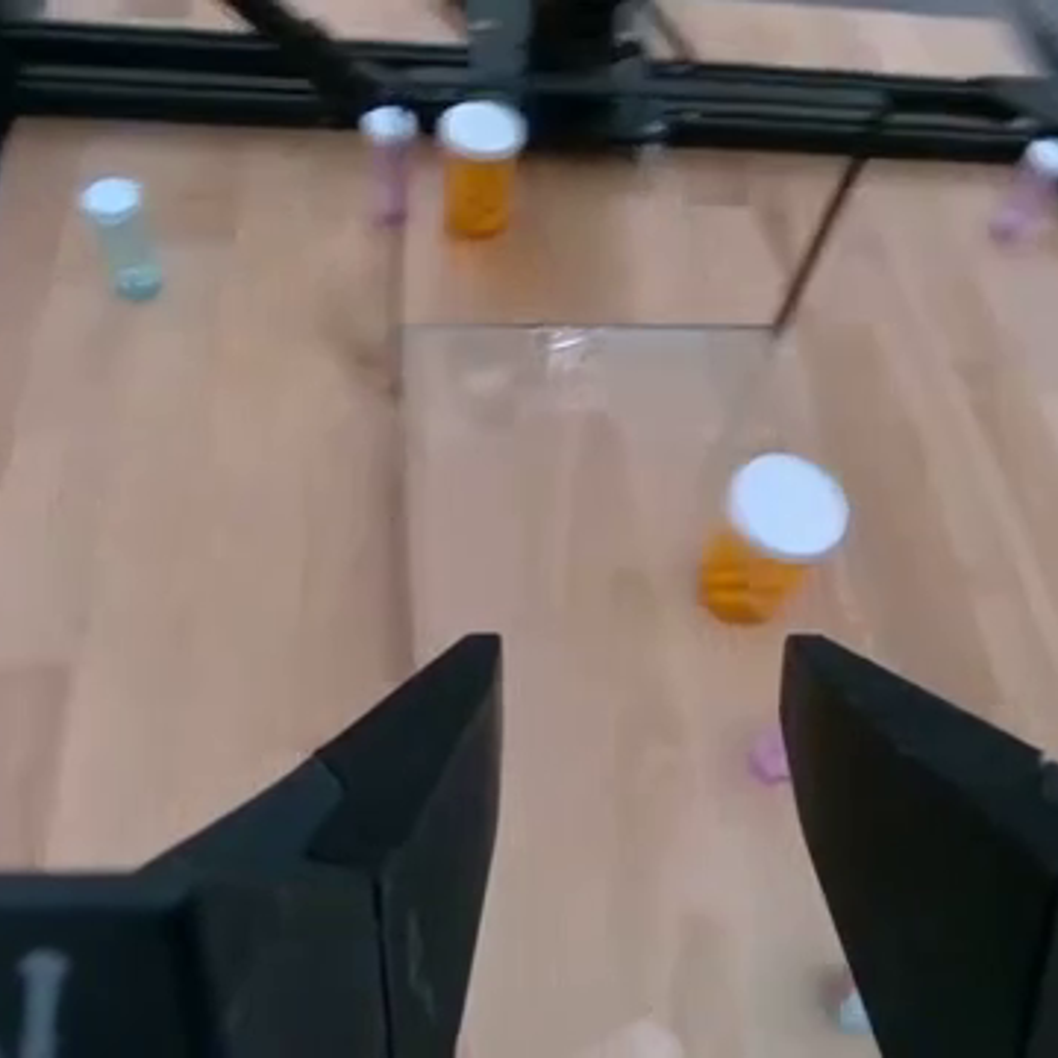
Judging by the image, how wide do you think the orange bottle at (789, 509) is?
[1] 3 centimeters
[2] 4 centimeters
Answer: 2
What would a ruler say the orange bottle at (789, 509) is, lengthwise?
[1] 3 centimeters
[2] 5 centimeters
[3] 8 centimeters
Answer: 3
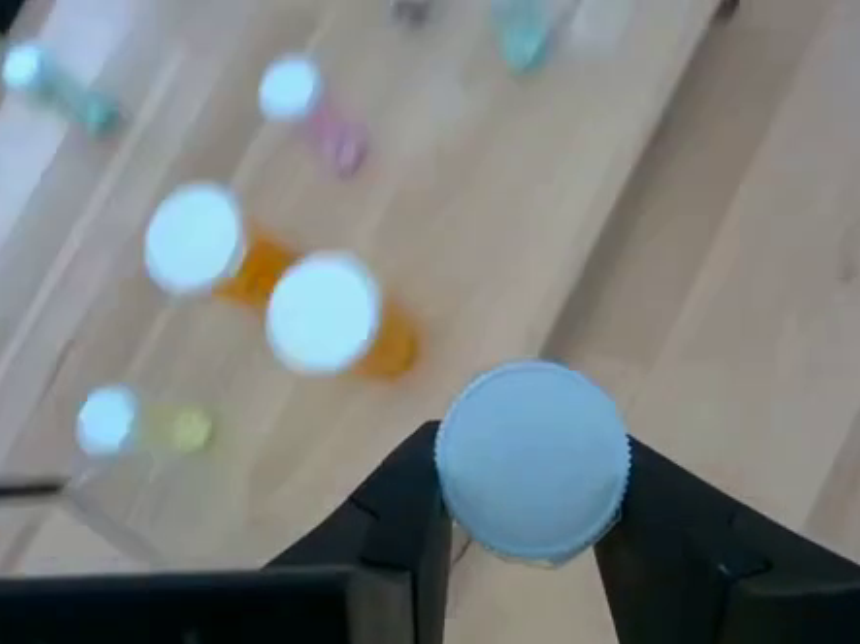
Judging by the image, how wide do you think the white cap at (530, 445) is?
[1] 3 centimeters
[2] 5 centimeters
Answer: 1
